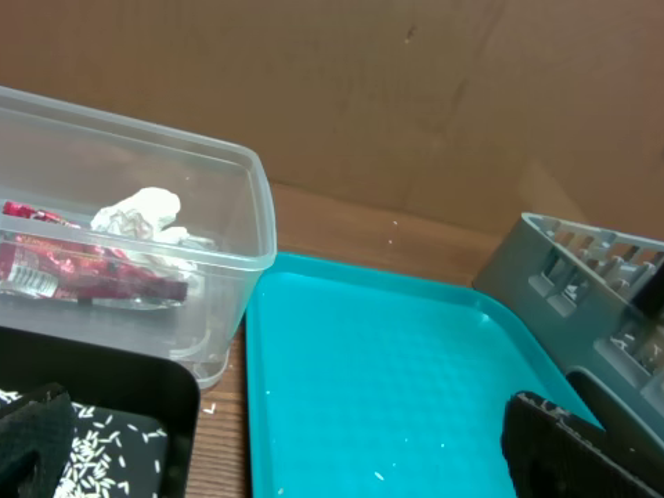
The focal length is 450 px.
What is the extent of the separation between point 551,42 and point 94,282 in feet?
2.007

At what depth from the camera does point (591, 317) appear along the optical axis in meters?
0.439

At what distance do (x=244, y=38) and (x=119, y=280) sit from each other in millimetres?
388

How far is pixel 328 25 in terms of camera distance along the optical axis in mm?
530

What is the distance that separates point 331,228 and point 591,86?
0.409 m

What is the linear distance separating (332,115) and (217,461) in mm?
452

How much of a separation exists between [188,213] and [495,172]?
0.469m

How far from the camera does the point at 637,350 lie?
39.9 cm

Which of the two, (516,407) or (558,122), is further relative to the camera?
(558,122)

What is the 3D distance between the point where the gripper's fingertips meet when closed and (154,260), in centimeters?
16.3

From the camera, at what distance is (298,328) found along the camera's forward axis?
38.0 centimetres

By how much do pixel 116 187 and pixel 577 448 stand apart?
15.59 inches

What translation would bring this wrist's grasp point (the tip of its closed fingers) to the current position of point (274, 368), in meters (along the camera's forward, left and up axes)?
(0.238, 0.034, -0.055)

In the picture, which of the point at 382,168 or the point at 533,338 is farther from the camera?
the point at 382,168

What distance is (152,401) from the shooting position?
25.3cm

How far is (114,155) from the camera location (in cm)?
36.9

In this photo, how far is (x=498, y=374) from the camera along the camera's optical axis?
425 millimetres

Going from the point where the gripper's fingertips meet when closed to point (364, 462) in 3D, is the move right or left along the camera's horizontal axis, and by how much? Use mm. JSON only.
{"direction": "right", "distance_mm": 30}

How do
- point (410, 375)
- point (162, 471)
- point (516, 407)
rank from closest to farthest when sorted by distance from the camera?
point (516, 407) < point (162, 471) < point (410, 375)

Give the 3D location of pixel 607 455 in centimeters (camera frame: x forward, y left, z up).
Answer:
(7.1, -4.1, -3.1)

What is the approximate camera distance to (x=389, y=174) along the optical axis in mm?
652

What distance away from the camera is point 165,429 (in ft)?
0.833

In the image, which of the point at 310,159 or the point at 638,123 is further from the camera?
the point at 638,123

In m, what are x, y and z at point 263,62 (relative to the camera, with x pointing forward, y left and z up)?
(0.537, 0.084, 0.225)

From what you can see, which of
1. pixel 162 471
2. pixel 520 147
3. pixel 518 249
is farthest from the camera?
pixel 520 147

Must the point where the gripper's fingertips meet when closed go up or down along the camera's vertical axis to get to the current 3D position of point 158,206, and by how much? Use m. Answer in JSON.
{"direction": "up", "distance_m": 0.065}

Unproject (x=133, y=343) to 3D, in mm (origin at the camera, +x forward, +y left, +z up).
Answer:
(260, 120, -57)
